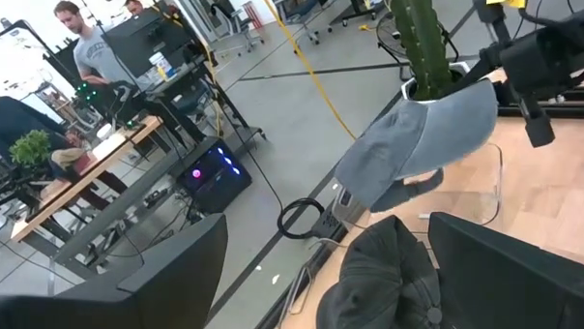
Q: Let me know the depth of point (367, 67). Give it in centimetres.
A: It's about 319.0 centimetres away.
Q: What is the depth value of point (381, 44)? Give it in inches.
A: Point (381, 44) sits about 103.6 inches away.
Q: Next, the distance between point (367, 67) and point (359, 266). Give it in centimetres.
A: roughly 309.6 centimetres
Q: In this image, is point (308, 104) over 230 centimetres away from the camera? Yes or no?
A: Yes
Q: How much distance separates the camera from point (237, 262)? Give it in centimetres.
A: It's roughly 200.8 centimetres from the lens.
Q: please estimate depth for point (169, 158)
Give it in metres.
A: I'd estimate 2.445 metres.
